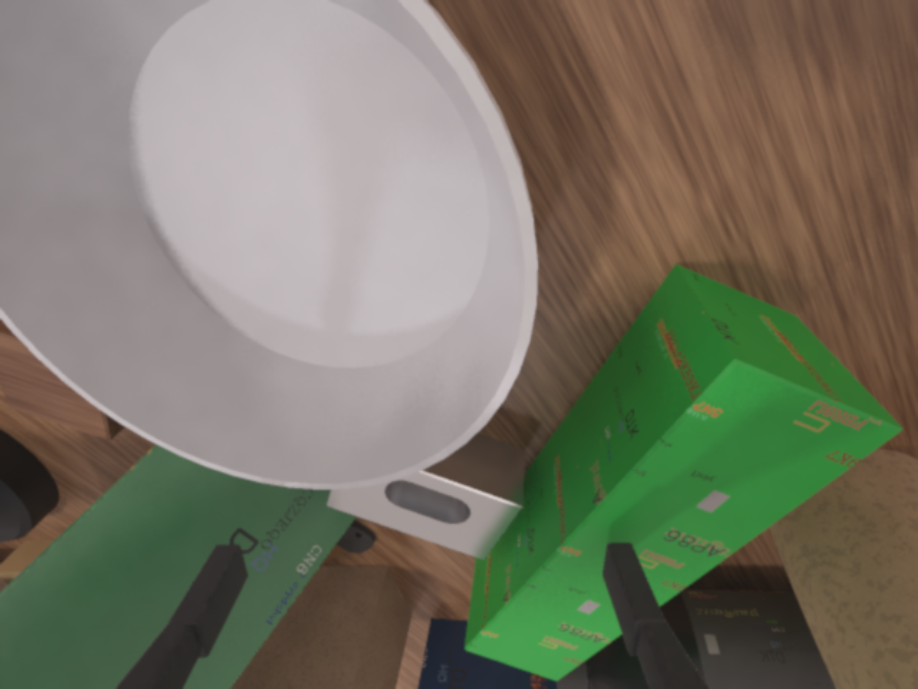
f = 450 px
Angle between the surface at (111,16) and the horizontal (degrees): 68
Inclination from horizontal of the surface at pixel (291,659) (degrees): 90
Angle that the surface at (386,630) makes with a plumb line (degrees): 0
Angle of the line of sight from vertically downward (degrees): 34
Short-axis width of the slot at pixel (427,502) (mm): 16
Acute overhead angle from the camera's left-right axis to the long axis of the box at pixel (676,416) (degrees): 69
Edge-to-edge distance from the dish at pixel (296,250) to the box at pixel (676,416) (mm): 37
